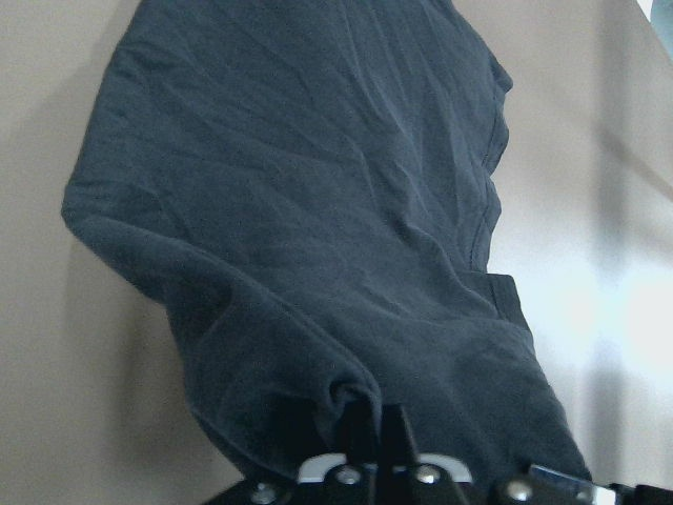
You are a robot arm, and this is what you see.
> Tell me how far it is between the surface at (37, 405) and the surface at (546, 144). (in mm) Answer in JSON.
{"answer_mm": 530}
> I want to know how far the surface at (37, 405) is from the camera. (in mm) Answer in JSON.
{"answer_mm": 185}
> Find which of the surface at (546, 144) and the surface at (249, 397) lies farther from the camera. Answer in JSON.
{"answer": "surface at (546, 144)"}
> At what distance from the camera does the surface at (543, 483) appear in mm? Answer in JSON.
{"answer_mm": 103}
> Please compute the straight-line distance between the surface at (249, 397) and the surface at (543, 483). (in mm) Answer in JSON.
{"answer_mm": 87}
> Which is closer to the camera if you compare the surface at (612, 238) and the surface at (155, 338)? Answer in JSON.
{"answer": "surface at (155, 338)"}
